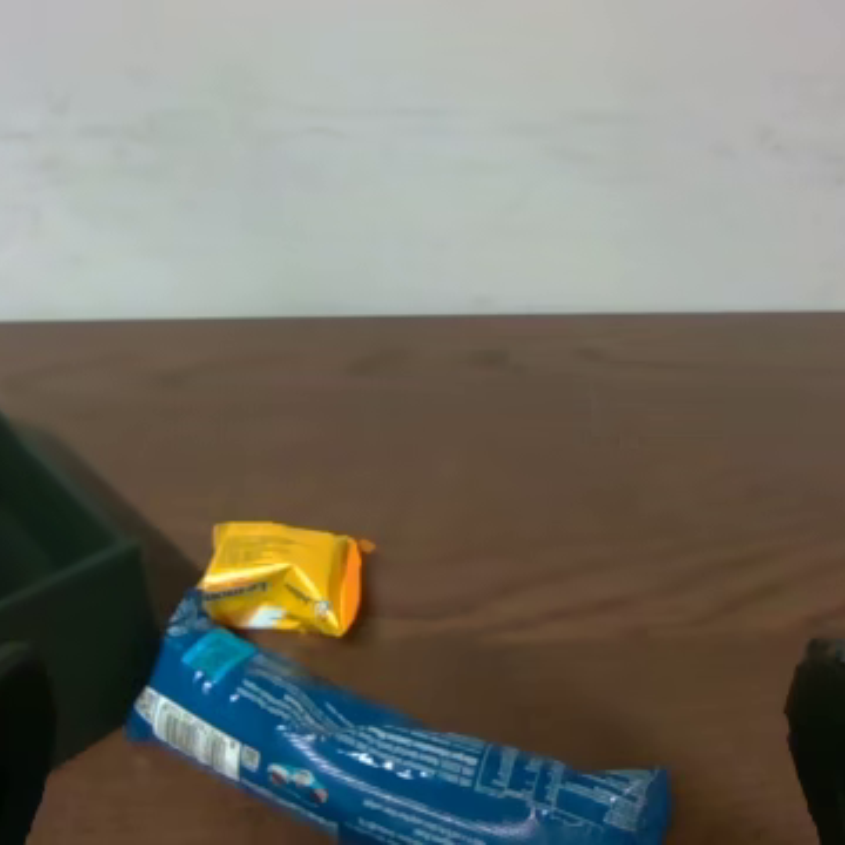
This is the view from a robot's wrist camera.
Input: How wide is the yellow packet seen at (278, 585), so I know how far to open the claw? No need to be exact.
Output: 41 mm
Input: Please tell me whether the blue packet seen at (388, 782) or the yellow packet seen at (278, 585) is farther from the camera.
Output: the yellow packet
Input: real length of the yellow packet seen at (278, 585)? No need to be exact.
Output: 62 mm
